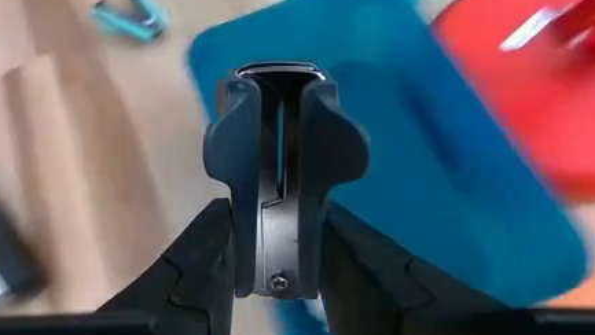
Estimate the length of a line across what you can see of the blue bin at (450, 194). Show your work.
True size ≈ 18.6 cm
Edges: (250, 14), (578, 233)
Apparent size = √((578 − 250)² + (233 − 14)²) = 394 px
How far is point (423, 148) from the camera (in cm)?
26.8
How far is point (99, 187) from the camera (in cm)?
29.8
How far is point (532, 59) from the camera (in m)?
0.255
